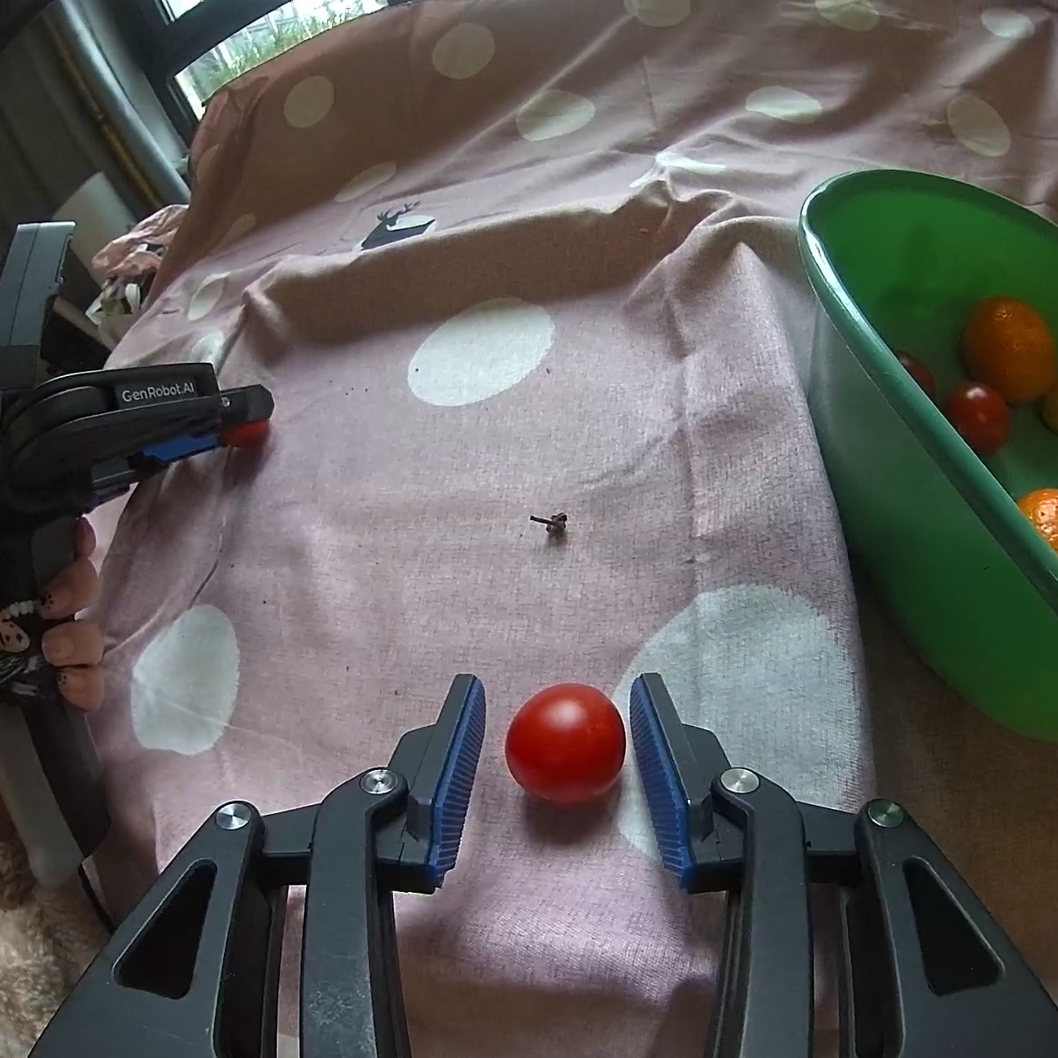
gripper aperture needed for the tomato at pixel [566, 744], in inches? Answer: 1.1 in
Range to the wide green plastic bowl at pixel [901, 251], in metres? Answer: 0.133 m
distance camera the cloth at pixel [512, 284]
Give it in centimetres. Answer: 21.9 cm
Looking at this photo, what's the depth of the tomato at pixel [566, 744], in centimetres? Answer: 10.5 cm
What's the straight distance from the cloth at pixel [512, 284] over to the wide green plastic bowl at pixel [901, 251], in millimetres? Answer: 178 mm
